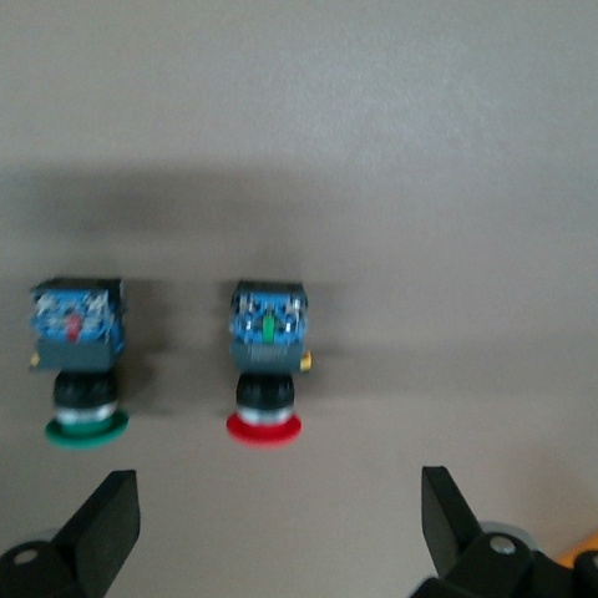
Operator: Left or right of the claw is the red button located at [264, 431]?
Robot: Left
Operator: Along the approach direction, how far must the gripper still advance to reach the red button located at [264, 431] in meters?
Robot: About 0.078 m
